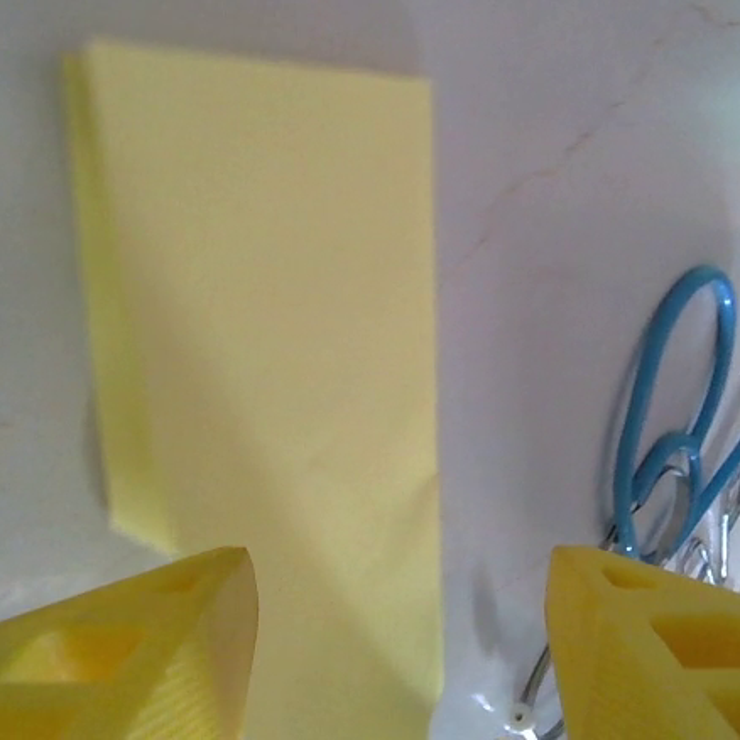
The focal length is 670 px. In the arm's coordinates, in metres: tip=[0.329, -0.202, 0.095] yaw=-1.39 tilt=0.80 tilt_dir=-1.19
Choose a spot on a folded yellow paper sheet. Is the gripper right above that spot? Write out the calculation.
Folded yellow paper sheet: at (272, 318)
Spot straight below the gripper: (147, 417)
Gap right in the picture ≈ 0.034 m
Gap up in the picture ≈ 0.016 m
Picture right, in the arm's axes = (cos(yaw), sin(yaw)) = (cos(-1.39), sin(-1.39)) = (0.180, -0.984)
Picture up, in the arm's axes = (-sin(yaw), cos(yaw)) = (0.984, 0.180)
Move = gap right · picture right + gap up · picture up = 0.034 · (0.180, -0.984) + 0.016 · (0.984, 0.180) = (0.022, -0.031) m
Target = tip + move = (0.329, -0.202) + (0.022, -0.031) = (0.351, -0.233) m
Distance to move = √(0.022² + (-0.031)²) = 0.038 m
Lined up (within 0.02 m)? 0.038 ≥ 0.02, so no
